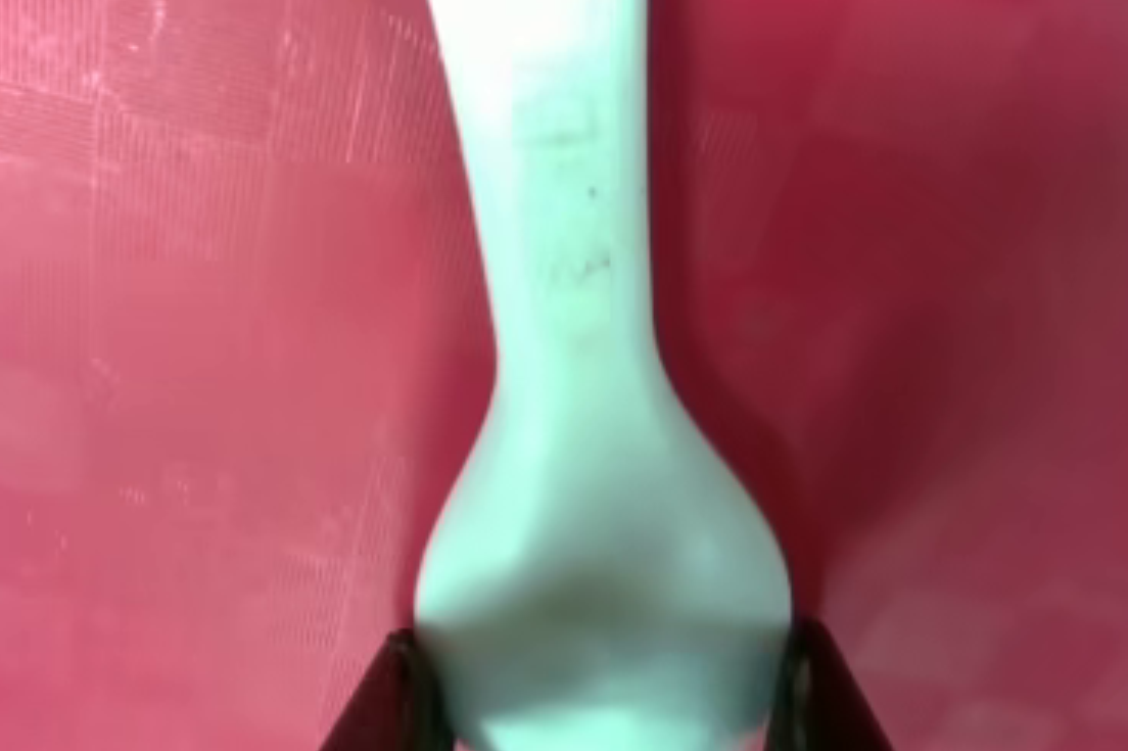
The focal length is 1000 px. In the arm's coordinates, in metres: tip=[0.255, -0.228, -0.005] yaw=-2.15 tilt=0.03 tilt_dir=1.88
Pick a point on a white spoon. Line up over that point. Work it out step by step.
White spoon: at (605, 599)
Going straight down, the gripper lands at: (601, 676)
Error right in the image ≈ 0.000 m
Error up in the image ≈ 0.018 m
Image right, in the arm's axes = (cos(yaw), sin(yaw)) = (cos(-2.15), sin(-2.15)) = (-0.547, -0.837)
Image up, in the arm's axes = (-sin(yaw), cos(yaw)) = (0.837, -0.547)
Move = error right × image right + error up × image up = 0.000 × (-0.547, -0.837) + 0.018 × (0.837, -0.547) = (0.015, -0.010) m
Goal = tip + move = (0.255, -0.228) + (0.015, -0.010) = (0.270, -0.238) m
Distance to move = √(0.015² + (-0.010)²) = 0.018 m
Lined up before the move (within 0.02 m)? 0.018 < 0.02, so yes
